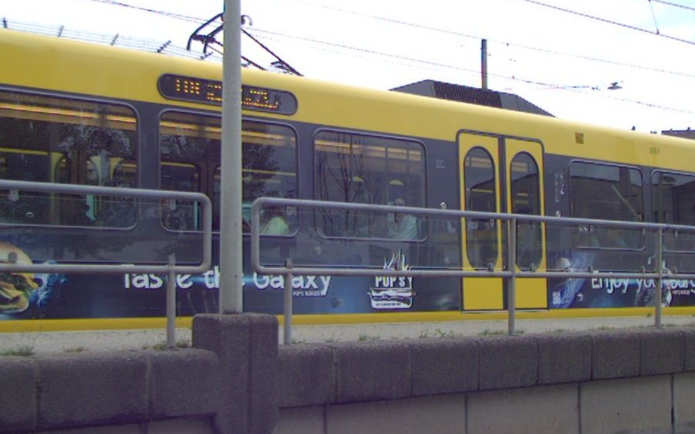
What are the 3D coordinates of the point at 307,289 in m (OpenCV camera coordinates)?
(-0.41, 0.72, 7.67)

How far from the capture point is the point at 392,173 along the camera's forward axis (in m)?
11.4

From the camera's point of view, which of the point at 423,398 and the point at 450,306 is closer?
the point at 423,398

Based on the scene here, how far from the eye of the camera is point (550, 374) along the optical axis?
581 cm

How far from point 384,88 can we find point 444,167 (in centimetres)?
111

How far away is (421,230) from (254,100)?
2.40 metres

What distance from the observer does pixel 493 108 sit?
30.8ft

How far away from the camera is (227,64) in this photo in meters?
4.67

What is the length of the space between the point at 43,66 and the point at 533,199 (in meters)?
5.97

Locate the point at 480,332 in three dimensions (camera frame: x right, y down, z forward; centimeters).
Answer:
(96, 82, 556)

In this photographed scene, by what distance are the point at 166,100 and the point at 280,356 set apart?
11.0ft

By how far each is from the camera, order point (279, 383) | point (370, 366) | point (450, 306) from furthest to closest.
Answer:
point (450, 306) > point (370, 366) > point (279, 383)

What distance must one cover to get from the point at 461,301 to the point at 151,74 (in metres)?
4.22

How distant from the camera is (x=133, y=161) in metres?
6.73

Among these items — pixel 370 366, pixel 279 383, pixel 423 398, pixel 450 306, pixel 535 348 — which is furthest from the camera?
pixel 450 306

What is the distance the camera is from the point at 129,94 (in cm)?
676

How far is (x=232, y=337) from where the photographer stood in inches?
170

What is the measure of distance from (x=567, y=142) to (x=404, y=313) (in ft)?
11.3

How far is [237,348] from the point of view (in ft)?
14.2

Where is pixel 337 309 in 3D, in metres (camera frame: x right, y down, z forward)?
(-0.11, 0.93, 7.85)

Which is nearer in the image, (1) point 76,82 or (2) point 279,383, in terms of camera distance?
(2) point 279,383

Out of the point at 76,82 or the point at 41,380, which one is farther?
the point at 76,82

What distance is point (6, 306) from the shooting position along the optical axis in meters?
5.97
